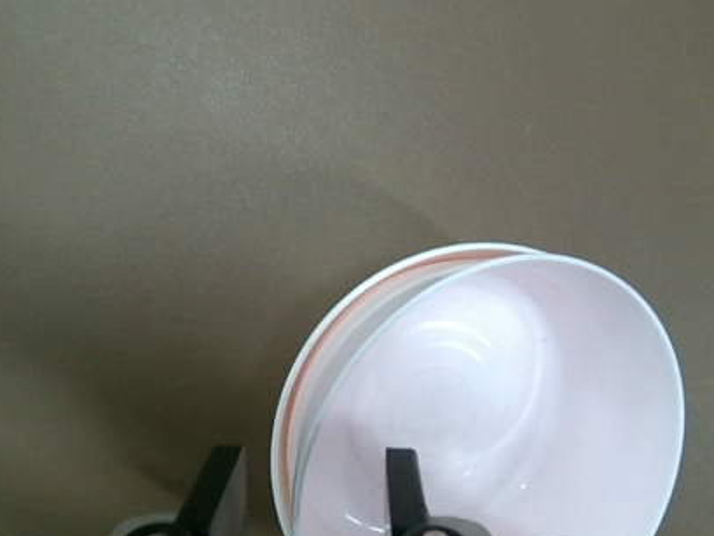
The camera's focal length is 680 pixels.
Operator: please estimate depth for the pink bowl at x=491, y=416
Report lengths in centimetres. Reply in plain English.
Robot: Maybe 23.0 centimeters.
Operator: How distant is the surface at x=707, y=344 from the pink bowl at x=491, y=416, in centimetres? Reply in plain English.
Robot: approx 9.1 centimeters
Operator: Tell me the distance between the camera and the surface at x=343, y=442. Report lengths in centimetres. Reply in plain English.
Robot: Around 22.2 centimeters.
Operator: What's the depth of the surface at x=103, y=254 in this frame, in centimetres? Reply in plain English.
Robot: 21.6 centimeters from the camera.
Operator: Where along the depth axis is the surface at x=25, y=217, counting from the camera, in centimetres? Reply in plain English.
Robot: Somewhere near 21.1 centimeters.
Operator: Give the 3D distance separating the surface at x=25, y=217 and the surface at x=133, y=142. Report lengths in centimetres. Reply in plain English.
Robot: About 4.1 centimeters, straight-line.
